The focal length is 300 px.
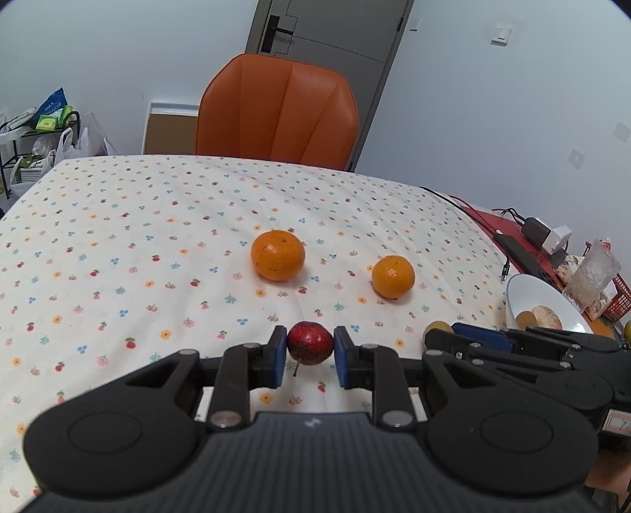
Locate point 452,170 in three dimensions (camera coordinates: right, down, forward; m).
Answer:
(0.623, -0.409, 1.143)

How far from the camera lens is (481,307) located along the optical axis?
292mm

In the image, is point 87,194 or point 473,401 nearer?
point 473,401

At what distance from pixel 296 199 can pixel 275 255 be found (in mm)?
148

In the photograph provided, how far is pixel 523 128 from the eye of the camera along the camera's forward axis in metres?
0.76

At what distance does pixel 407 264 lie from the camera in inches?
10.03

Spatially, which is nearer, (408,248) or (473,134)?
(408,248)

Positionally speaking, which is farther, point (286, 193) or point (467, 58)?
point (467, 58)

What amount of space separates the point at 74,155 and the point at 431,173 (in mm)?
1826

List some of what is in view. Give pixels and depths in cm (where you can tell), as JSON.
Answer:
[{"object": "clear plastic cup", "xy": [592, 272]}, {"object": "plate", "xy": [525, 288], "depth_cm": 29.7}, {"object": "small red fruit", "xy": [310, 347], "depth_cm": 14.3}]

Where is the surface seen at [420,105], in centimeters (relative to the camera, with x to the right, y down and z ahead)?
(57.6, -83.5, 131.6)

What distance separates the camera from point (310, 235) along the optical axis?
1.015 feet

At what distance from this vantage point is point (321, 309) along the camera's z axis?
0.23 m

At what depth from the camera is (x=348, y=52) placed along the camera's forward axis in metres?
1.43

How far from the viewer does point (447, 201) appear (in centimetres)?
51.7

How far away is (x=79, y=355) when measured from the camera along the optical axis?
0.14 metres

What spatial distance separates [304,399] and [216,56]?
1.77 meters

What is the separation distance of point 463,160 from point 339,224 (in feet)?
3.40
